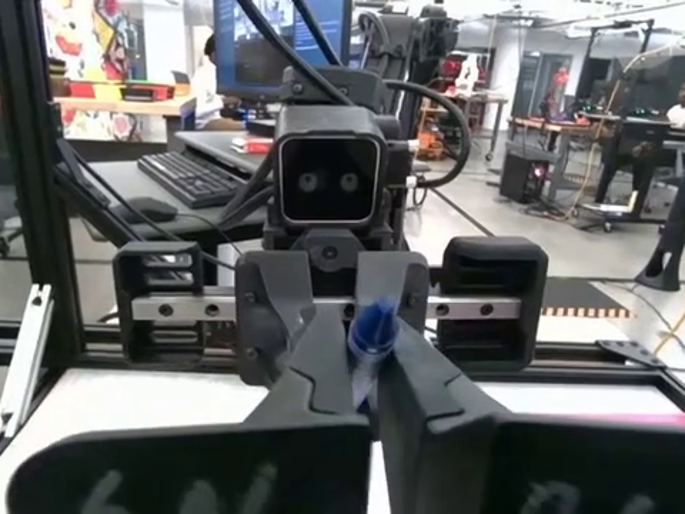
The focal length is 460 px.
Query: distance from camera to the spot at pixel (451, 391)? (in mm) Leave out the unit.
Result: 69
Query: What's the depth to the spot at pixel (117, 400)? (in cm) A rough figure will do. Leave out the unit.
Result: 48
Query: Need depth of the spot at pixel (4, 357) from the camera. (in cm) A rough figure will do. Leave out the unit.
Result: 51
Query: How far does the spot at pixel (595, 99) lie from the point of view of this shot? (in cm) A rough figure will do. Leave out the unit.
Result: 455
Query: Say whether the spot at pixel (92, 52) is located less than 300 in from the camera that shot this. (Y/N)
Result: Y
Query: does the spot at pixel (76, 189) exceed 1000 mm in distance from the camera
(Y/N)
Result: N
